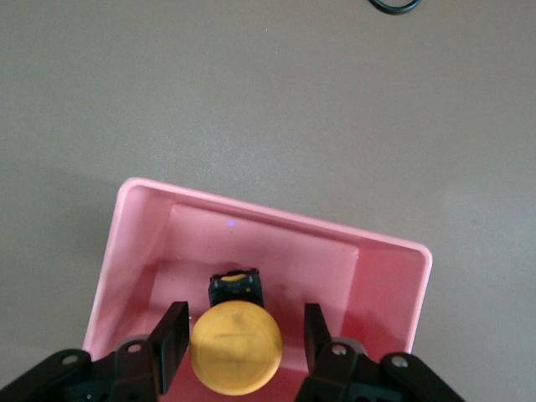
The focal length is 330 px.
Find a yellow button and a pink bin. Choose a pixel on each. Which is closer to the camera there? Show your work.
Yellow button: pixel (235, 347), depth ≈ 13.0 cm
Pink bin: pixel (276, 243), depth ≈ 21.2 cm
Comparison: 13.0 < 21.2
Answer: yellow button
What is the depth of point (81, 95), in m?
0.203
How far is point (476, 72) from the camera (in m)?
0.225
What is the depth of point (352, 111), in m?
0.217
